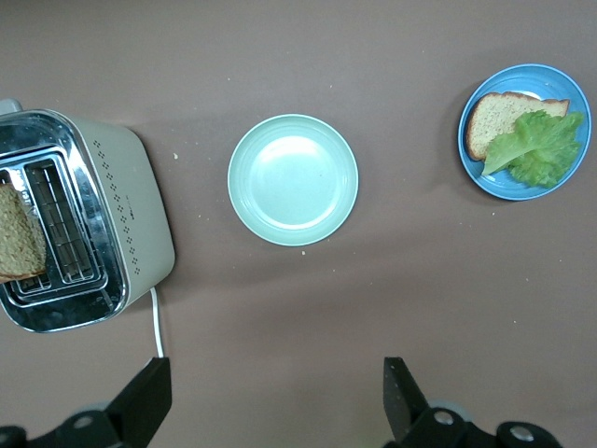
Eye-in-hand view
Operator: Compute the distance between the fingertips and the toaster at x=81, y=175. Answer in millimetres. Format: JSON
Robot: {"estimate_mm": 346}
